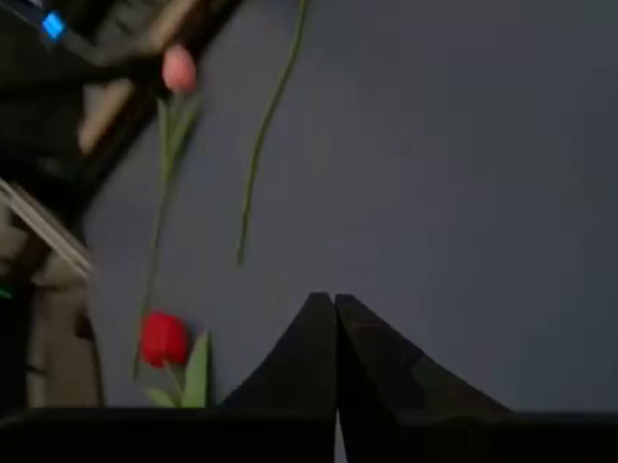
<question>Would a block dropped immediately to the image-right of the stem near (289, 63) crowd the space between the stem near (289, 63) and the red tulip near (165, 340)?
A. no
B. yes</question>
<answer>A. no</answer>
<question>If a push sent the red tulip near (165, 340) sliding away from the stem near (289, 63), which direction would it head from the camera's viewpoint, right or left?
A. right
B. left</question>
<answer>B. left</answer>
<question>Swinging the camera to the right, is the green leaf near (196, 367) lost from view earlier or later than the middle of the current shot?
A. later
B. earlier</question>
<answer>B. earlier</answer>
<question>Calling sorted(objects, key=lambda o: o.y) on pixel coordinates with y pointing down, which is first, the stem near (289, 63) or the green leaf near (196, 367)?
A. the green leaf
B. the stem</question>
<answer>B. the stem</answer>
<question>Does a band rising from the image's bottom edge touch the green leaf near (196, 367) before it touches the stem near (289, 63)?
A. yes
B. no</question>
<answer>A. yes</answer>
